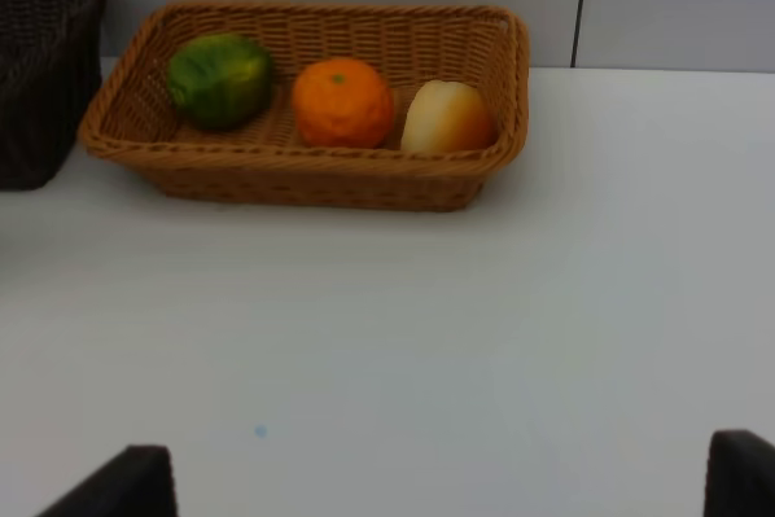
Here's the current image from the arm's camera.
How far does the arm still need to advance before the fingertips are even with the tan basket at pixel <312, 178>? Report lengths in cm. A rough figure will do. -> 40 cm in the pointing direction.
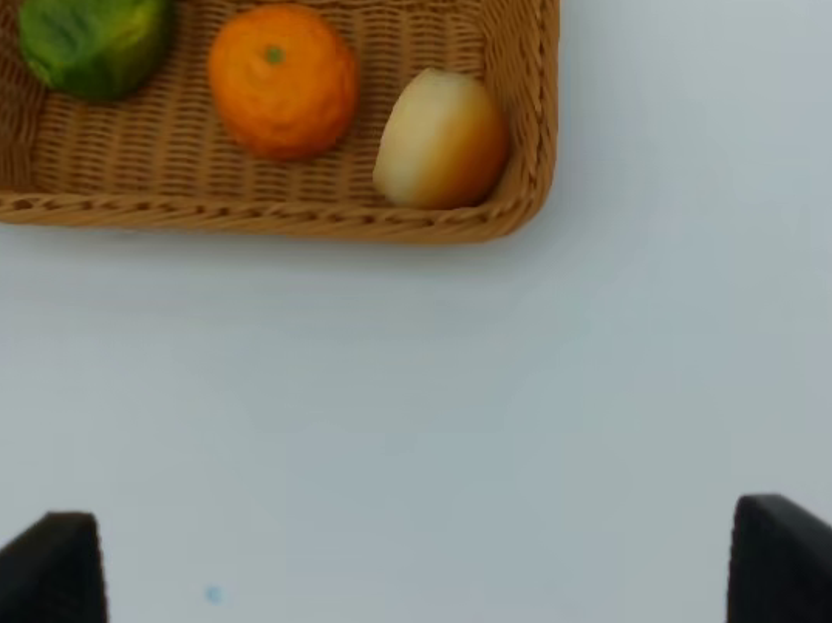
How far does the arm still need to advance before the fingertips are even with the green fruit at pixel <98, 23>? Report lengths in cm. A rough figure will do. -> 37 cm in the pointing direction.
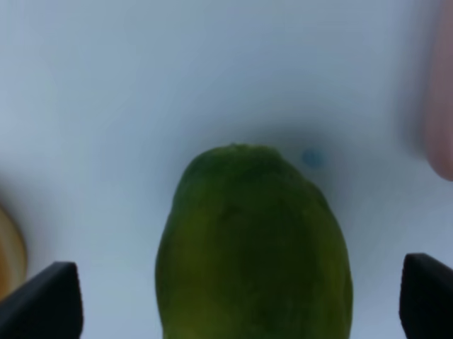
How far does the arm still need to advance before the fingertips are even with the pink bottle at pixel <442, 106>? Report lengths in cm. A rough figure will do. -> 5 cm in the pointing direction.
